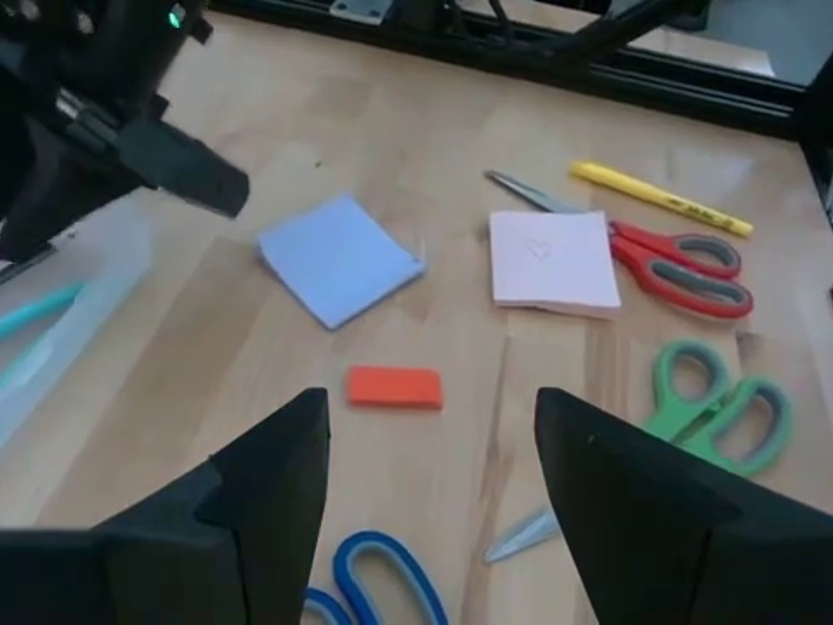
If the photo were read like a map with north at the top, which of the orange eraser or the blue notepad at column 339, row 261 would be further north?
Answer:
the blue notepad
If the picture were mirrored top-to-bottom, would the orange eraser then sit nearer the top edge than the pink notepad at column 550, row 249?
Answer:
yes
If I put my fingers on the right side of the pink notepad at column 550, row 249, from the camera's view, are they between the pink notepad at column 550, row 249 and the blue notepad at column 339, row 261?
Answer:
no
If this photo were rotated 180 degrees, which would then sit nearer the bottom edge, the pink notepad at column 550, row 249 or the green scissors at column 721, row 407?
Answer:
the pink notepad
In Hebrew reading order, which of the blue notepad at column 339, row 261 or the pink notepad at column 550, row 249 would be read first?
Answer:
the pink notepad
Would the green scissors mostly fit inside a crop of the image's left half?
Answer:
no
